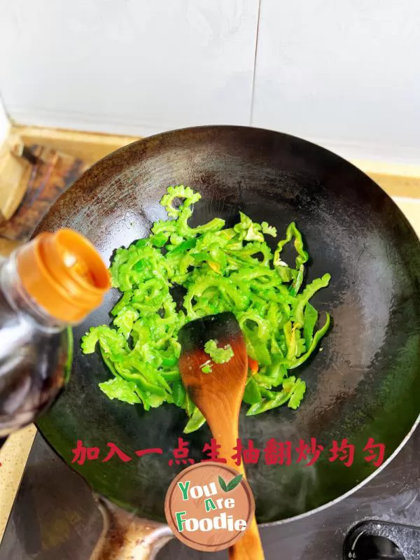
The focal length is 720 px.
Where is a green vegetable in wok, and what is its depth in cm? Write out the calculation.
Location: (207, 292)
Edges: (83, 337), (327, 284)
Size in pixels = sqrt((327 - 83)**2 + (337 - 284)**2) = 250 px
True size ~ 18.5 cm
Depth = focal length * true size / size in pixels = 720 * 18.5 / 250 = 53.3 cm
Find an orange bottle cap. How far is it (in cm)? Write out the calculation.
Location: (64, 274)
Edges: (32, 241), (94, 308)
Size in pixels = sqrt((94 - 32)**2 + (308 - 241)**2) = 91 px
True size ~ 4.0 cm
Depth = focal length * true size / size in pixels = 720 * 4.0 / 91 = 31.6 cm
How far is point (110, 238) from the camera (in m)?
0.534
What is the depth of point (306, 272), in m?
0.548
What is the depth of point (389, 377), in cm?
48.6
